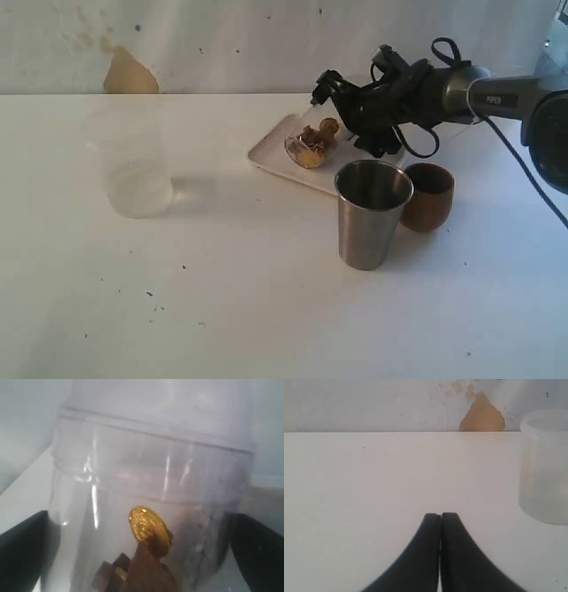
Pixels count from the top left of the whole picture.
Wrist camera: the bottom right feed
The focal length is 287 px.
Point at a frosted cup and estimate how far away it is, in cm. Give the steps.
Pixel: (556, 468)
Endpoints: (558, 524), (560, 410)
Size in pixels = sqrt((560 - 558)**2 + (524 - 410)**2) = 114 px
Actual size ~ 16.0 cm
Distance = focal length * actual size / size in pixels = 287 * 16.0 / 114 = 40.3 cm
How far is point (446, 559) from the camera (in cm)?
9.1
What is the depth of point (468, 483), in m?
0.504
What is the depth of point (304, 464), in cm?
58.6
